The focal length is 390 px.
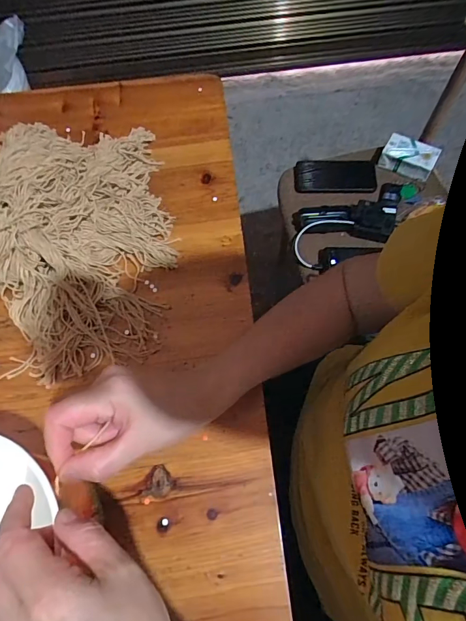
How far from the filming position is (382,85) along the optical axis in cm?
150.9

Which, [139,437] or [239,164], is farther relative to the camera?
[239,164]

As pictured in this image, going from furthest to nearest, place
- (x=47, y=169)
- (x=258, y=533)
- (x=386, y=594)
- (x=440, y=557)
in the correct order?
(x=47, y=169)
(x=258, y=533)
(x=386, y=594)
(x=440, y=557)

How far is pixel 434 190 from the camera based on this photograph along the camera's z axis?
0.820m

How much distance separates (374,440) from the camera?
0.960 ft

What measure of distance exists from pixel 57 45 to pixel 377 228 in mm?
1362

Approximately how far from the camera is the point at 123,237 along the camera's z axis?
45.7 cm

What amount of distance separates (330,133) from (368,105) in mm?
189

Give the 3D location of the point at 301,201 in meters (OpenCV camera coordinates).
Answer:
(0.146, -0.232, 0.835)

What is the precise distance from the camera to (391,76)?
153.1 cm

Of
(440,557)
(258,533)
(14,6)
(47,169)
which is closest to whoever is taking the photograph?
(440,557)

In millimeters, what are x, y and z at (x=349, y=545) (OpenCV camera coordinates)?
(98, 197, 330)

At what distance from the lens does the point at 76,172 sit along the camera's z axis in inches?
19.50

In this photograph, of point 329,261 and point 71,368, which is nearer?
point 71,368

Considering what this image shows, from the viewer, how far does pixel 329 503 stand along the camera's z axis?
37.8 centimetres

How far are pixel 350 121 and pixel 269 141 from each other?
309mm

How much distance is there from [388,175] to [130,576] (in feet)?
2.869

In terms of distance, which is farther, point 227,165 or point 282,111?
point 282,111

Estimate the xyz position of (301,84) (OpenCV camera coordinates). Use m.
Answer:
(0.270, -0.885, 1.539)

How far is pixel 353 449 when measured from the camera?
1.032 feet

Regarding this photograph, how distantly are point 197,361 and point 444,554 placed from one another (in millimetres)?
263

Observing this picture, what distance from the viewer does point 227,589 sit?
0.348m

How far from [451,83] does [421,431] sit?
0.764 meters
